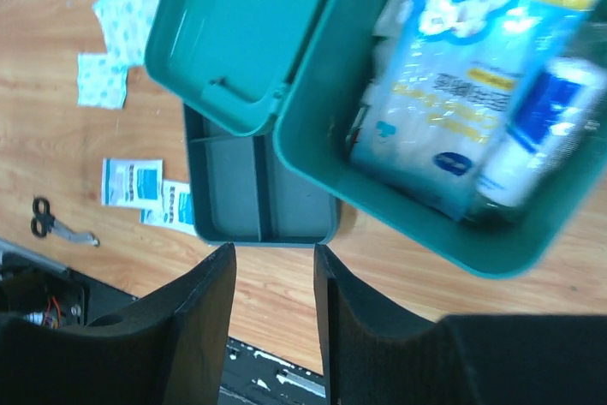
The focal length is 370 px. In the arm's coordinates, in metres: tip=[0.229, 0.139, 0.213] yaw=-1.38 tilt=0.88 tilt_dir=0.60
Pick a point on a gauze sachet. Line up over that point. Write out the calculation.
Gauze sachet: at (474, 43)
Going straight down, the gripper lands at: (378, 210)
Error right in the image ~ 0.071 m
Error up in the image ~ 0.105 m
Image right, in the arm's axes = (cos(yaw), sin(yaw)) = (cos(-1.38), sin(-1.38)) = (0.190, -0.982)
Image up, in the arm's axes = (-sin(yaw), cos(yaw)) = (0.982, 0.190)
Move = error right * image right + error up * image up = 0.071 * (0.190, -0.982) + 0.105 * (0.982, 0.190) = (0.117, -0.050) m
Goal = tip + move = (0.229, 0.139) + (0.117, -0.050) = (0.346, 0.089) m
Length of the move = sqrt(0.117**2 + (-0.050)**2) = 0.127 m
Lined up to begin with (within 0.02 m)? 0.127 >= 0.02, so no
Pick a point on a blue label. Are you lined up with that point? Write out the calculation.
Blue label: at (451, 162)
Going straight down, the gripper lands at: (378, 210)
Error right in the image ~ 0.060 m
Error up in the image ~ 0.040 m
Image right, in the arm's axes = (cos(yaw), sin(yaw)) = (cos(-1.38), sin(-1.38)) = (0.190, -0.982)
Image up, in the arm's axes = (-sin(yaw), cos(yaw)) = (0.982, 0.190)
Move = error right * image right + error up * image up = 0.060 * (0.190, -0.982) + 0.040 * (0.982, 0.190) = (0.051, -0.051) m
Goal = tip + move = (0.229, 0.139) + (0.051, -0.051) = (0.280, 0.088) m
Length of the move = sqrt(0.051**2 + (-0.051)**2) = 0.072 m
Lined up (within 0.02 m)? 0.072 >= 0.02, so no
